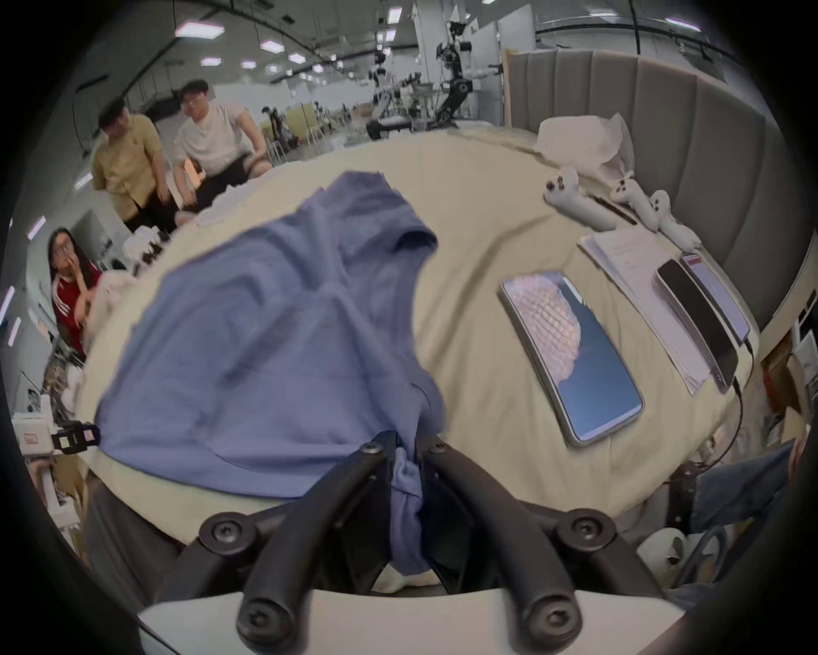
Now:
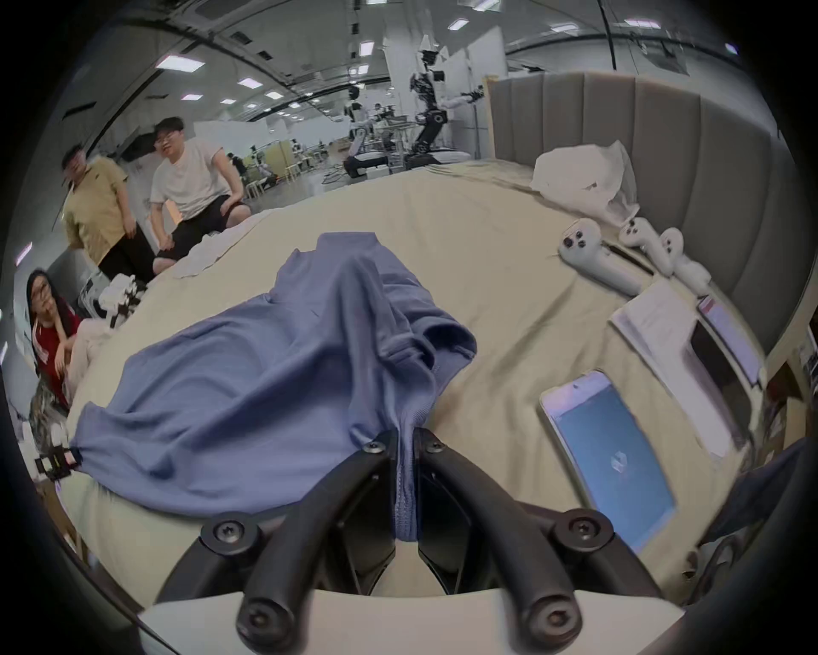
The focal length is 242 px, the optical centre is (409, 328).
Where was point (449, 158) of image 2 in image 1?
[470, 125]
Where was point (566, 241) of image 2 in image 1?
[549, 185]
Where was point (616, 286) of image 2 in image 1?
[592, 223]
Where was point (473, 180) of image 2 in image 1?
[482, 141]
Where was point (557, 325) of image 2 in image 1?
[526, 240]
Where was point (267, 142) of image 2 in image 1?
[289, 104]
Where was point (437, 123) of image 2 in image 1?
[461, 91]
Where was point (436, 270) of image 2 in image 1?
[431, 200]
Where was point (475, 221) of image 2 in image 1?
[474, 170]
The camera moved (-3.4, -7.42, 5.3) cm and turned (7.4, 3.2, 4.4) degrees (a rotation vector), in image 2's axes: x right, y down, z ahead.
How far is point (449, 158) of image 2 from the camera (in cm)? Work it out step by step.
Same point in image 1: (470, 125)
Lens distortion: too large to triangulate
Depth ≈ 201.3 cm
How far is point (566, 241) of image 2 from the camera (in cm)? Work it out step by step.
Same point in image 1: (549, 185)
Lens distortion: too large to triangulate
Depth ≈ 27.2 cm
